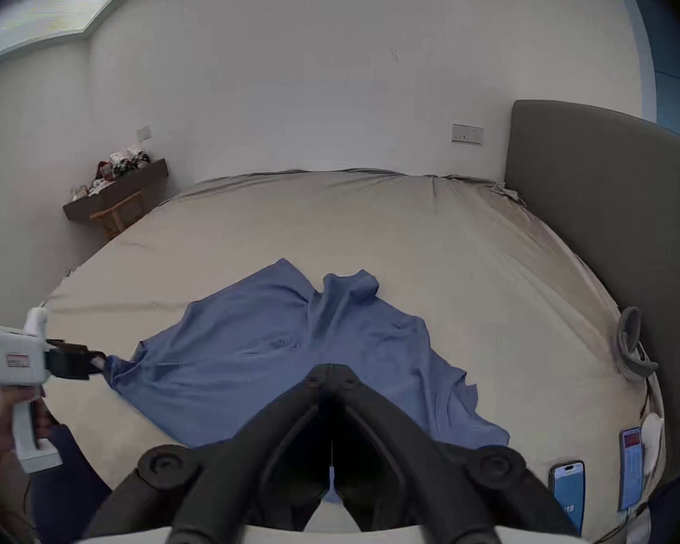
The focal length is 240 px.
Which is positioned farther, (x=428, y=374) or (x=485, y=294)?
(x=485, y=294)

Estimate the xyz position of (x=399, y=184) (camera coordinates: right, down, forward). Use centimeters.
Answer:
(27.9, -41.1, 105.2)

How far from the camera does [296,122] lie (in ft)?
3.723

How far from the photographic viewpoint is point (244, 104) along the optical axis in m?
1.084

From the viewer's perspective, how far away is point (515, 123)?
846mm

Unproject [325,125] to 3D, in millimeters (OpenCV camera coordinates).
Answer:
(-73, -787, 1130)

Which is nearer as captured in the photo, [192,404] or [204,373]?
[192,404]

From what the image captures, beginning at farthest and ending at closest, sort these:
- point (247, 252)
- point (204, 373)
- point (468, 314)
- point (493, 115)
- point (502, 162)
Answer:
point (502, 162) > point (493, 115) > point (247, 252) > point (468, 314) > point (204, 373)

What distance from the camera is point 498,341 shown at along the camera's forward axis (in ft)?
1.183

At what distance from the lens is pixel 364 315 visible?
43.5 centimetres

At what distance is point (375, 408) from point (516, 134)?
1389 mm

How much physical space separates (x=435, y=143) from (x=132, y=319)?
1.449 metres

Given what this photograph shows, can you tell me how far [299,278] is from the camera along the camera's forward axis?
0.528 metres

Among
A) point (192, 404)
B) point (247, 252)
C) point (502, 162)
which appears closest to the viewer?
point (192, 404)

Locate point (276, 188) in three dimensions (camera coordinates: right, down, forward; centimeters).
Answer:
(-30.6, -40.7, 109.0)

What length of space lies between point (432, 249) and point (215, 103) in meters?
1.463

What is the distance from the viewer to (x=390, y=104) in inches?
39.62

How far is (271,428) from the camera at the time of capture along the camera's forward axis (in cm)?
6.3

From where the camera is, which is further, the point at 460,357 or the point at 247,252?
the point at 247,252

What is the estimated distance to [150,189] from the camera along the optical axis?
1291 mm

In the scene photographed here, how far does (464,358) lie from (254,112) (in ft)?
4.834

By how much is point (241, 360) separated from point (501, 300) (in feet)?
1.721

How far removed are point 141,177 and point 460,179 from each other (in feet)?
6.574
